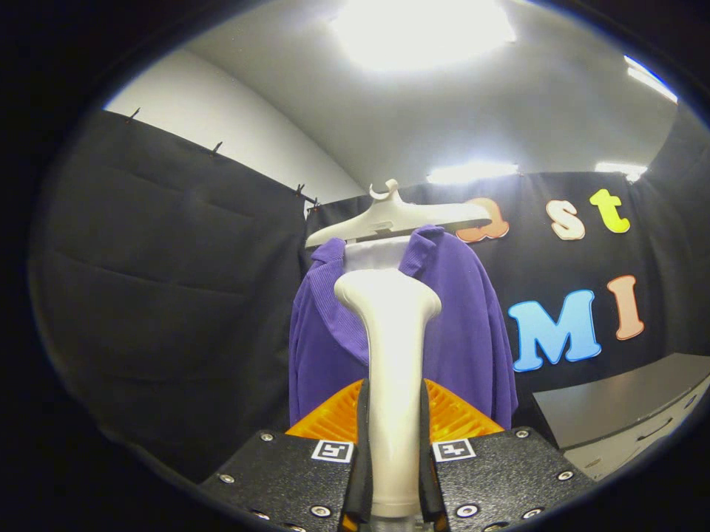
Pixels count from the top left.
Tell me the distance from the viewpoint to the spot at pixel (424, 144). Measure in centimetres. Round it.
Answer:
228 centimetres.
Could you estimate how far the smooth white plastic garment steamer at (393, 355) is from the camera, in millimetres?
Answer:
124 millimetres.
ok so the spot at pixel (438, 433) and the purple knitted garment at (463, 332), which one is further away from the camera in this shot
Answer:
The purple knitted garment at (463, 332).
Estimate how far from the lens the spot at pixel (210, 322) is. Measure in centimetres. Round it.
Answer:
71 centimetres.
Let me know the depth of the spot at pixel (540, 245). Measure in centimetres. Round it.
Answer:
76 centimetres.
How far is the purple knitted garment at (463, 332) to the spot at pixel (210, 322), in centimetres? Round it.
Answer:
78 centimetres.
